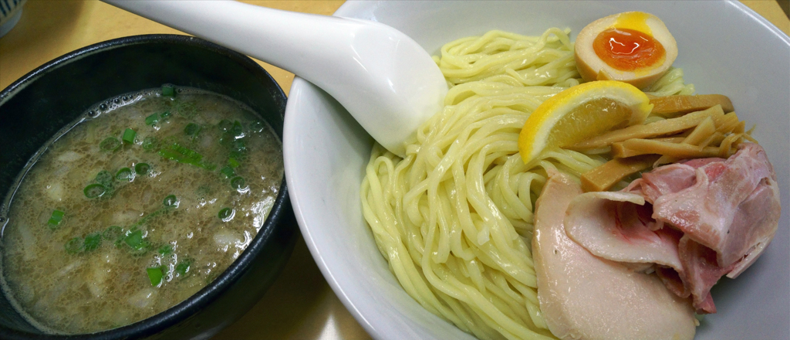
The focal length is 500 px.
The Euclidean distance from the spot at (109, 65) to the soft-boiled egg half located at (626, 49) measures 25.2 cm.
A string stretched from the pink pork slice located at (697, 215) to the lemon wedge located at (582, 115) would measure 5.7 cm.
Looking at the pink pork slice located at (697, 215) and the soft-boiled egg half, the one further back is the soft-boiled egg half.
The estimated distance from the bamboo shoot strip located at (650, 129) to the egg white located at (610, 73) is 3.9 cm.
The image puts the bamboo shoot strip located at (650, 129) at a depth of 21.2 cm.
